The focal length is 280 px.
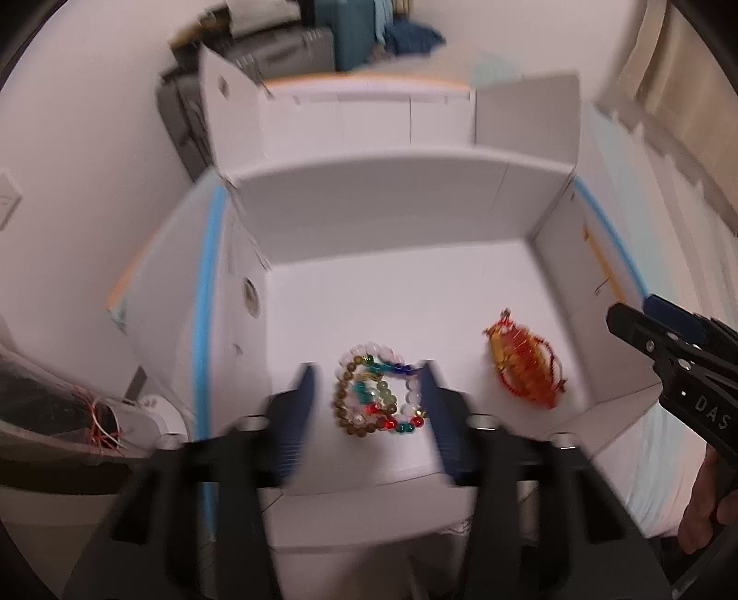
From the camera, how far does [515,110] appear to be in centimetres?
27.9

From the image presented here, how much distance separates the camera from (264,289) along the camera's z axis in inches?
10.47

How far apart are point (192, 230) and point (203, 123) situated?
12.74 inches

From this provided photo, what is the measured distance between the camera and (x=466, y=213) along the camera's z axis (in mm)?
263

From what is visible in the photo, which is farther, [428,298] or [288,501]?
[428,298]

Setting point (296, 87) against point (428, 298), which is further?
point (296, 87)

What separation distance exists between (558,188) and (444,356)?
0.726 ft

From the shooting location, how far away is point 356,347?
0.805 feet

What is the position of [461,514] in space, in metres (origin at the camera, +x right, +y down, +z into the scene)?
(0.044, 0.100, 0.101)

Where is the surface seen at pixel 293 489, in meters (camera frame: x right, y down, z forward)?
(-0.061, 0.153, 0.192)

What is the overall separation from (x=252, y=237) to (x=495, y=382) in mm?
259

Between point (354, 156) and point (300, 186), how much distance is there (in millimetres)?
47

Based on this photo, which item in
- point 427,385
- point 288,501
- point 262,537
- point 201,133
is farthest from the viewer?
point 201,133

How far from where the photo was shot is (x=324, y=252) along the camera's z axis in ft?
0.922

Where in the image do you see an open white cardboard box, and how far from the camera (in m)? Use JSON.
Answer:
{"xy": [369, 222], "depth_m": 0.255}

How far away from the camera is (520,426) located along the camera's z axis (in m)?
0.217

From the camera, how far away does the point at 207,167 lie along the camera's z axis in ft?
1.870

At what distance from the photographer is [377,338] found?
0.255 metres
